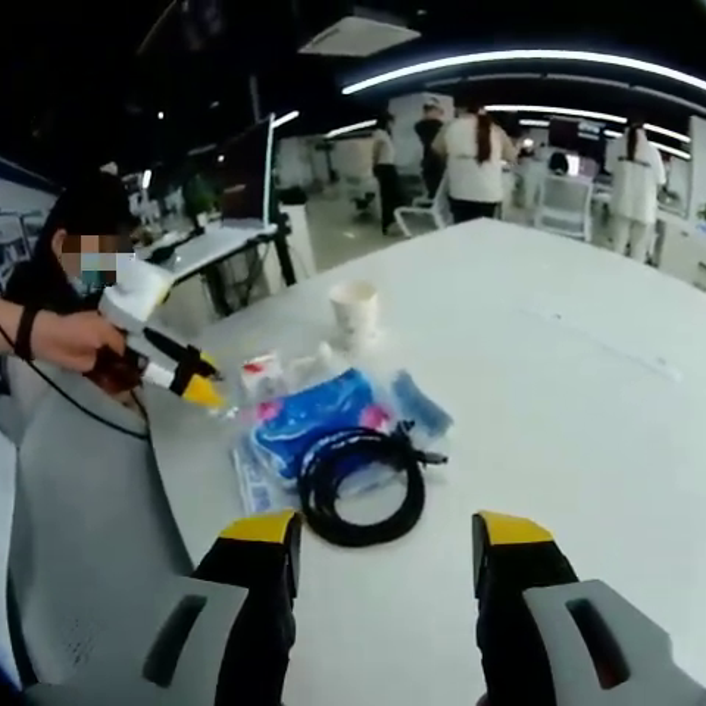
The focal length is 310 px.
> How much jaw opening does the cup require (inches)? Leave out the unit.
2.1
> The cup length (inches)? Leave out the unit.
3.9
